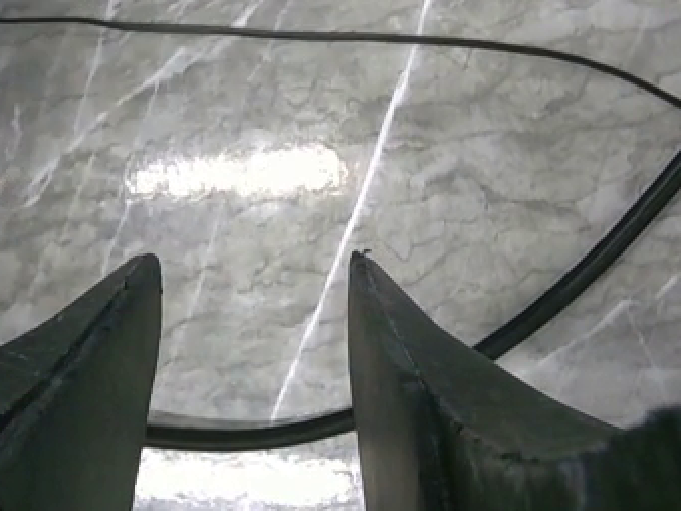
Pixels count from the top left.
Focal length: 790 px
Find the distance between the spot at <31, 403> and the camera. 8.2 centimeters
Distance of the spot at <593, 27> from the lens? 23.7 centimeters
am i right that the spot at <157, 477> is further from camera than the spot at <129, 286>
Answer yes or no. yes
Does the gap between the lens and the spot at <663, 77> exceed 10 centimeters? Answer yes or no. yes
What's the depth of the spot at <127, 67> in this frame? 26.6 centimeters
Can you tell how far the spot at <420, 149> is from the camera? 24.7 centimeters
